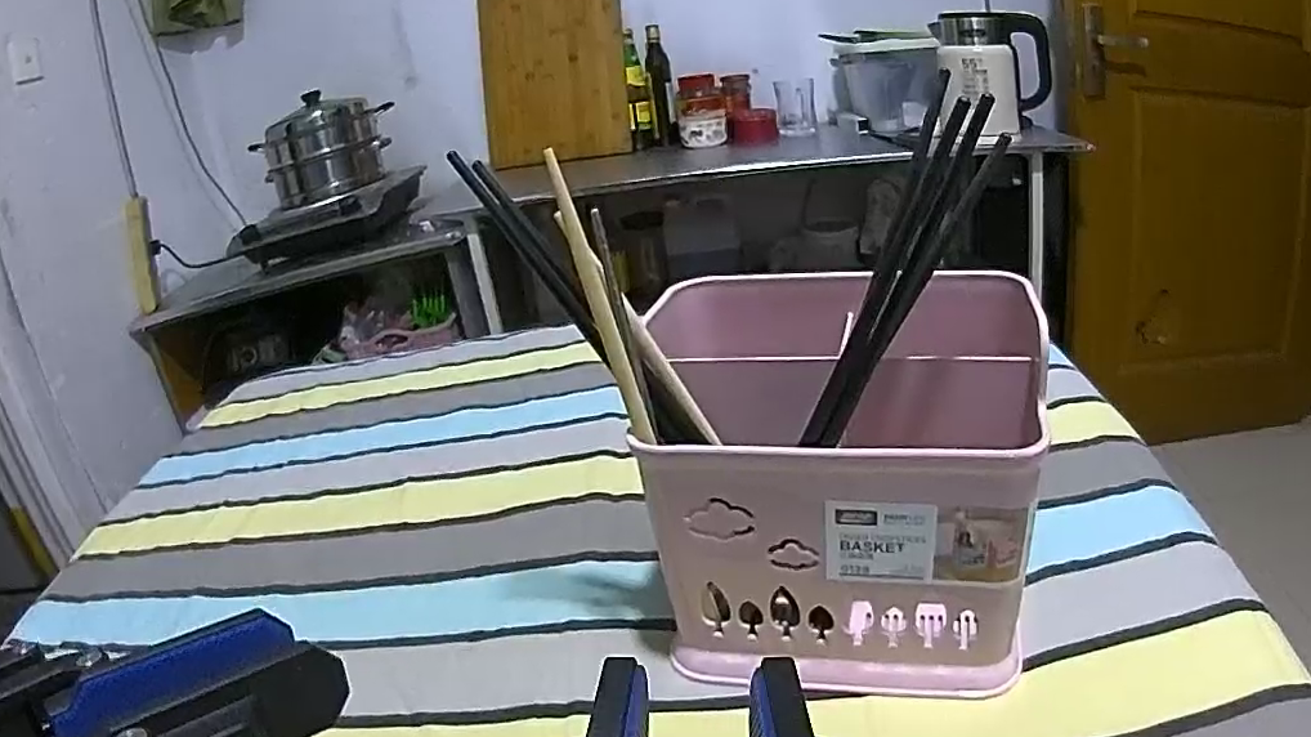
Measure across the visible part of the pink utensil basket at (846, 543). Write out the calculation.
Physical size ≈ 13.8 cm
Opposite edges: (641, 479), (1038, 485)
Size in pixels = √((1038 − 641)² + (485 − 479)²) = 397 px
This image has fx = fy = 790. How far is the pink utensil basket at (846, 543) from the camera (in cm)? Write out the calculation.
Depth = focal length × physical size / size in pixels = 790 × 13.8 / 397 = 27.5 cm
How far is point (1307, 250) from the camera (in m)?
1.397
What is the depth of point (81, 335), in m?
1.131
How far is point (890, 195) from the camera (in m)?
1.480
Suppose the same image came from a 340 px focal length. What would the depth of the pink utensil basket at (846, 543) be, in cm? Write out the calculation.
Depth = focal length × physical size / size in pixels = 340 × 13.8 / 397 = 11.8 cm
